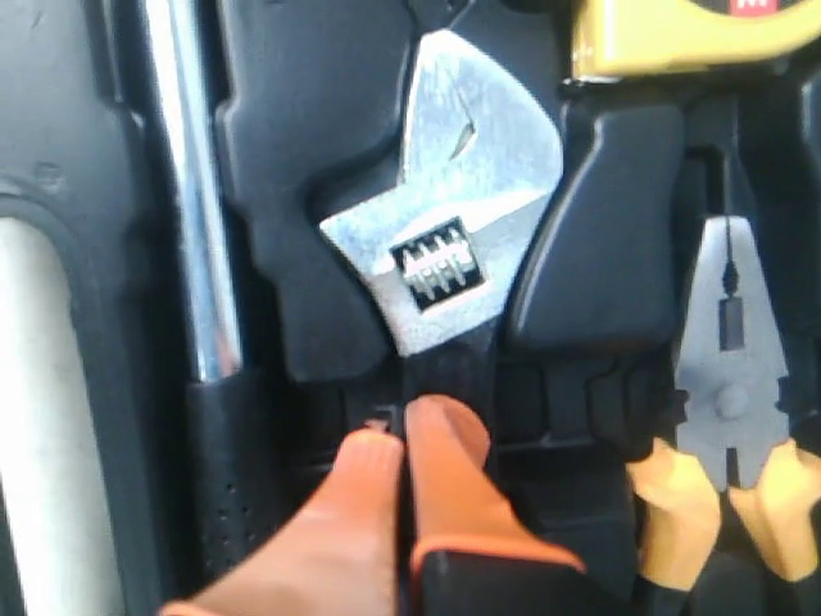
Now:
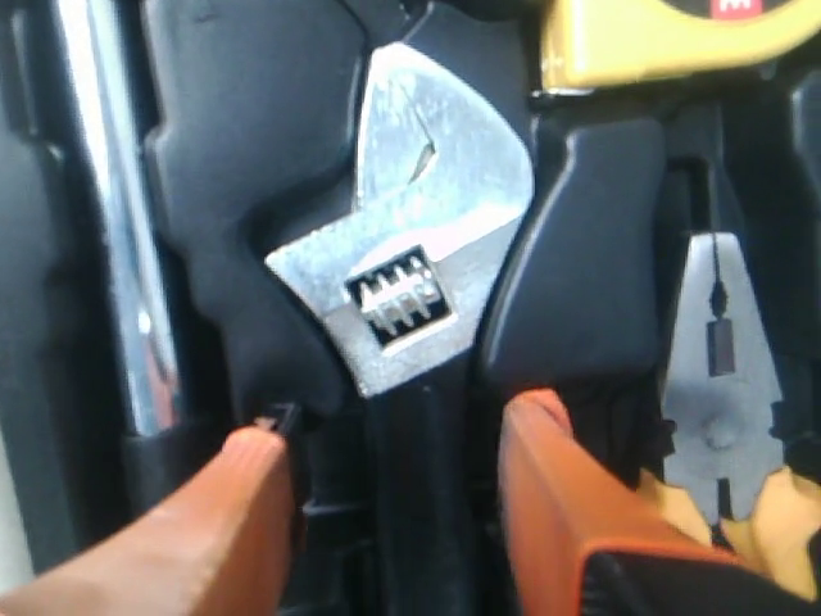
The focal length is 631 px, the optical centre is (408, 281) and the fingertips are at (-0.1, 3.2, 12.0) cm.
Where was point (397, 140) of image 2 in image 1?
[440, 119]
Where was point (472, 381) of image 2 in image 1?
[502, 346]
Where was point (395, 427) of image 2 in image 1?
[430, 386]
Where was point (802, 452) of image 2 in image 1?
[807, 428]
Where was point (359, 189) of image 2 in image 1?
[406, 163]
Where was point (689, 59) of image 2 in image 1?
[708, 52]
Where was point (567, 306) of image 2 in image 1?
[591, 277]
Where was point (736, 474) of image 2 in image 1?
[744, 444]
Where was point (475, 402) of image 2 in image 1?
[504, 365]
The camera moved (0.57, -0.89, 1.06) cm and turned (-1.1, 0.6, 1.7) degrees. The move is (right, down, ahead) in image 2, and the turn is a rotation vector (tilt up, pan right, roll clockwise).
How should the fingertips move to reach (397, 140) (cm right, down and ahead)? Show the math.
Same point in image 1: (440, 119)
Lens distortion: small
Corrected for the turn = (440, 119) rotated by (1.1, -0.6, -1.7) degrees = (429, 105)
Parallax in y = 105 - 140 = -35 px
Pixels from centre = 105 - 281 = -176 px
Depth = (focal length × move down - pixels from centre × move ahead) / parallax = (631 × (-0.89) - (-176) × 1.06) / (-35) = (-561.59 - (-186.56)) / (-35) = -375.03 / (-35) = 10.7 cm
Right of the camera = (x - centre x) × depth / focal length = (397 - 408) × 10.7 / 631 = -0.2 cm
Down from the camera = (y - centre y) × depth / focal length = (140 - 281) × 10.7 / 631 = -2.4 cm
From the fingertips = (right, down, depth) - fingertips = (-0.2, -2.4, 10.7) - (-0.1, 3.2, 12.0) = (-0.1, -5.6, -1.3) cm
Between the fingers? no
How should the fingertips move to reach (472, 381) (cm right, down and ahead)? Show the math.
Same point in image 1: (502, 346)
Lens distortion: small
Corrected for the turn = (502, 346) rotated by (1.1, -0.6, -1.7) degrees = (497, 331)
Parallax in y = 331 - 381 = -50 px
Pixels from centre = 331 - 281 = 50 px
Depth = (focal length × move down - pixels from centre × move ahead) / parallax = (631 × (-0.89) - 50 × 1.06) / (-50) = (-561.59 - 53) / (-50) = -614.59 / (-50) = 12.3 cm
Right of the camera = (x - centre x) × depth / focal length = (472 - 408) × 12.3 / 631 = 1.2 cm
Down from the camera = (y - centre y) × depth / focal length = (381 - 281) × 12.3 / 631 = 1.9 cm
From the fingertips = (right, down, depth) - fingertips = (1.2, 1.9, 12.3) - (-0.1, 3.2, 12.0) = (1.3, -1.3, 0.3) cm
Between the fingers? maybe
